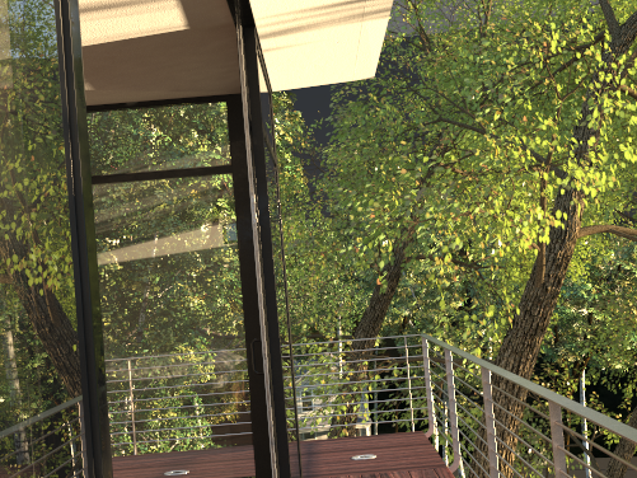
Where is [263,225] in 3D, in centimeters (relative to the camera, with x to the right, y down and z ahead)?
(-26, -6, 533)

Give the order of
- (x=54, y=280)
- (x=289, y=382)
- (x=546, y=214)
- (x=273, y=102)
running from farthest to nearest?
(x=273, y=102), (x=546, y=214), (x=289, y=382), (x=54, y=280)

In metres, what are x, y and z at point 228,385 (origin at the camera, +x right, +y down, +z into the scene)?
(-0.57, 0.93, 7.11)

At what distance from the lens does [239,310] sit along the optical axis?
712cm

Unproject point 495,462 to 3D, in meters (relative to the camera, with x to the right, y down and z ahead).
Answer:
(0.87, 1.10, 5.54)

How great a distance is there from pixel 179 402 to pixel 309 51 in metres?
2.36

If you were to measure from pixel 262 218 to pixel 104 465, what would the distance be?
169 inches

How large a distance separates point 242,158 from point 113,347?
145 centimetres

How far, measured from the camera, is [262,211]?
5332 mm

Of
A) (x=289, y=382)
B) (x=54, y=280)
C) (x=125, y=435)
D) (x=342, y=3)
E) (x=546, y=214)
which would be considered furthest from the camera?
(x=546, y=214)

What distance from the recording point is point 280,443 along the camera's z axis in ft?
17.3

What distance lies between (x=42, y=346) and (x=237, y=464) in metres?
6.34

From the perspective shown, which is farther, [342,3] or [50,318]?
[342,3]

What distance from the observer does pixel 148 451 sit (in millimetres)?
7088

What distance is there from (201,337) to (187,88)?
5.24 ft

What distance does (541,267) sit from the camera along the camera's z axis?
10143 mm

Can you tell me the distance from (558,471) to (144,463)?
3.78 m

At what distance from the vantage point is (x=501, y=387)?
9.96 metres

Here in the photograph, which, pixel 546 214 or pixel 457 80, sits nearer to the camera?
pixel 546 214

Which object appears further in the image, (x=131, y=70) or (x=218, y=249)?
(x=218, y=249)

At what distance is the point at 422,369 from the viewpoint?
141 feet

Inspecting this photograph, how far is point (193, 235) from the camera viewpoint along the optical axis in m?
7.15

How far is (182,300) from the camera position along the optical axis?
7129 millimetres
